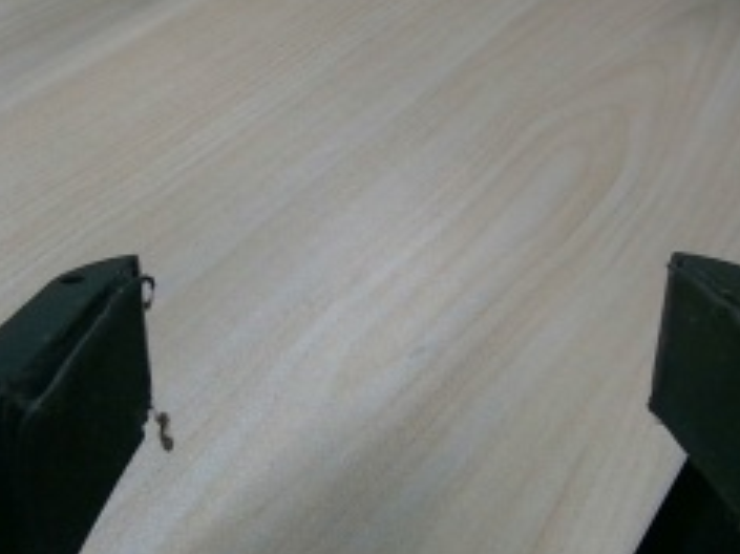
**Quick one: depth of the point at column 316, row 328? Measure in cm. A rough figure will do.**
about 16cm

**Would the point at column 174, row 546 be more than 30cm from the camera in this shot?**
no

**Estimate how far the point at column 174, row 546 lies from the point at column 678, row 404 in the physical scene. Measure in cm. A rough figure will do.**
about 9cm

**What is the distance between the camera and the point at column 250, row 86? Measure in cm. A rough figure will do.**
about 20cm

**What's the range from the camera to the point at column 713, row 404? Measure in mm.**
about 82mm

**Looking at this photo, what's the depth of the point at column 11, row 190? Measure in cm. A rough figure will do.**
about 17cm

